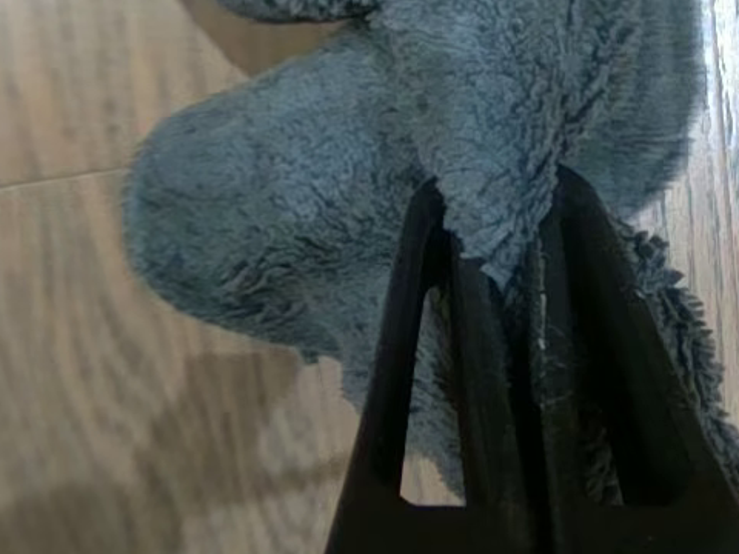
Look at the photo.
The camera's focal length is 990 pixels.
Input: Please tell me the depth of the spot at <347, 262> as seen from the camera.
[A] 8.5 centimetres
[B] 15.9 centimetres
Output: B
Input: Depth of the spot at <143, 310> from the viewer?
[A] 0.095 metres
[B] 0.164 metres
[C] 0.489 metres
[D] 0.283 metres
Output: D
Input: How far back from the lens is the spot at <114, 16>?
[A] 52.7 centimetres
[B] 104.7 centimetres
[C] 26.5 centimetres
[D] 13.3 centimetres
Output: C
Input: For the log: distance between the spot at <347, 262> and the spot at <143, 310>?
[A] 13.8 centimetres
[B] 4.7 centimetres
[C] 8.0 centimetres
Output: A
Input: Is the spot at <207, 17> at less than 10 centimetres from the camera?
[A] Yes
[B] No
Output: B
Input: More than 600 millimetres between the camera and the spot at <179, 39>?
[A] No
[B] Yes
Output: A
